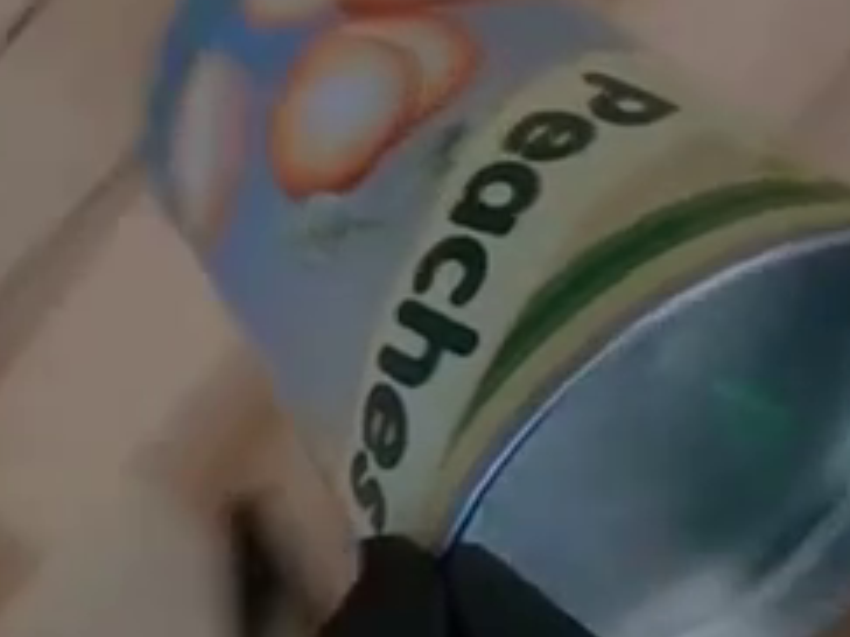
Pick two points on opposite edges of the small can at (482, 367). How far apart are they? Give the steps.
Real size ~ 6.0 cm
Opposite edges: (370, 535), (678, 75)
Size in pixels = sqrt((678 - 370)**2 + (535 - 75)**2) = 554 px
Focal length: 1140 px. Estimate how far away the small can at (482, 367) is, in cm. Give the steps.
Depth = focal length * real size / size in pixels = 1140 * 6.0 / 554 = 12.3 cm
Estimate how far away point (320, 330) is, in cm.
13.0
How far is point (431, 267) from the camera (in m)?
0.117
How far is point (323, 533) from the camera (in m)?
0.343
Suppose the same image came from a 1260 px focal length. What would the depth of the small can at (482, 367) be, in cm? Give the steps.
Depth = focal length * real size / size in pixels = 1260 * 6.0 / 554 = 13.6 cm
